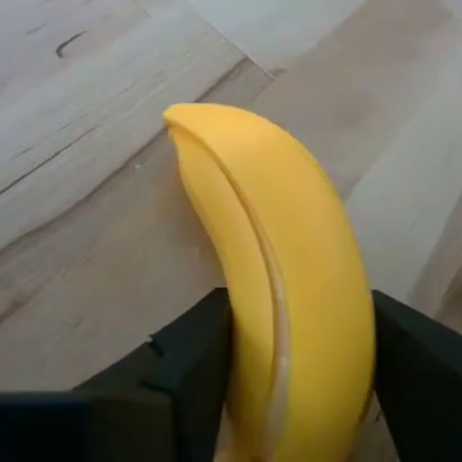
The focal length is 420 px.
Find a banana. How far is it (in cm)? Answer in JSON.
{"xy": [262, 194], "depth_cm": 8.8}
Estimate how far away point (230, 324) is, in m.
0.093
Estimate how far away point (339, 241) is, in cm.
9.0
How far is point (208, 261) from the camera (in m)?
0.119
